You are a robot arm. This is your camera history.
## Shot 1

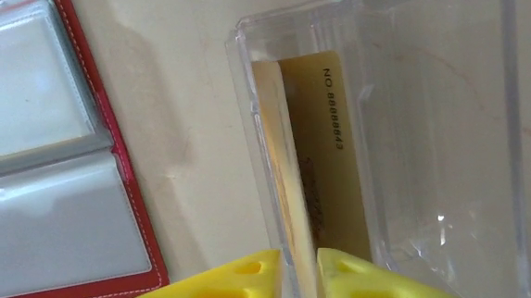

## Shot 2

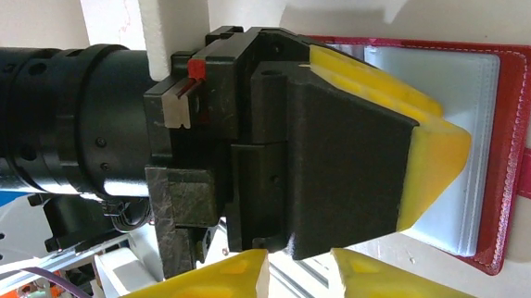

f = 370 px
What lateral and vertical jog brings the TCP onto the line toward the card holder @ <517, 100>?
right: 8.3cm, up: 2.3cm

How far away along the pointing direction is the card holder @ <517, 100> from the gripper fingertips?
6.1cm

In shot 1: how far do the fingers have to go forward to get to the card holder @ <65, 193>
7.0cm

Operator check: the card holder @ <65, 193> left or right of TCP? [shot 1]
left

